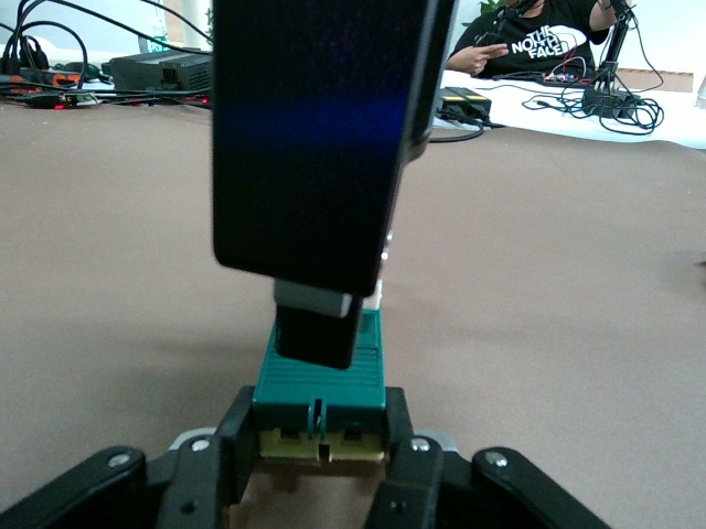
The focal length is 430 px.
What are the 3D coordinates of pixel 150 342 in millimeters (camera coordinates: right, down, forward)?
(-96, 34, 198)

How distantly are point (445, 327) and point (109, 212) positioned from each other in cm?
25.7

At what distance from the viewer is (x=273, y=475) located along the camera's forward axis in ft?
0.478

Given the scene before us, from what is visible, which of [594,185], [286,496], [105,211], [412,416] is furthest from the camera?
[594,185]

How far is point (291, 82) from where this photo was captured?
7.1cm

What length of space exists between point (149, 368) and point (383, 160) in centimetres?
15.8

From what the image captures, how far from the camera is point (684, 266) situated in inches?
11.31

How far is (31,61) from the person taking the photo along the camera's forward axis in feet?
2.230

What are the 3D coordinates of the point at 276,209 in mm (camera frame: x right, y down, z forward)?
(-15, -11, 81)

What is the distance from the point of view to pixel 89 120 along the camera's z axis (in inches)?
21.25

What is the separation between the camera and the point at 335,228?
0.262 feet

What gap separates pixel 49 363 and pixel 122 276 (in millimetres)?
70

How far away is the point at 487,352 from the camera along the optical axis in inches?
8.04

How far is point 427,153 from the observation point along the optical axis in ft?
1.604

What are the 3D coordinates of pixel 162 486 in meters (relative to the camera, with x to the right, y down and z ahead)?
(-0.048, 0.054, 0.106)

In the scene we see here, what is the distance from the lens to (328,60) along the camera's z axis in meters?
0.069

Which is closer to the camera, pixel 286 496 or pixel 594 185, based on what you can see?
pixel 286 496

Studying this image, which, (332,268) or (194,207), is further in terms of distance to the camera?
(194,207)

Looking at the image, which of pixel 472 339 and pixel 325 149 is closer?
pixel 325 149

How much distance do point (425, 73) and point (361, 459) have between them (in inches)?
4.69

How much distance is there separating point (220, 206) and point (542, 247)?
270mm

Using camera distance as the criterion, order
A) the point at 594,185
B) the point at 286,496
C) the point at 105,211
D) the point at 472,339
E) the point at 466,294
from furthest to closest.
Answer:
the point at 594,185, the point at 105,211, the point at 466,294, the point at 472,339, the point at 286,496

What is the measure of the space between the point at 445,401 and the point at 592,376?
0.239 ft
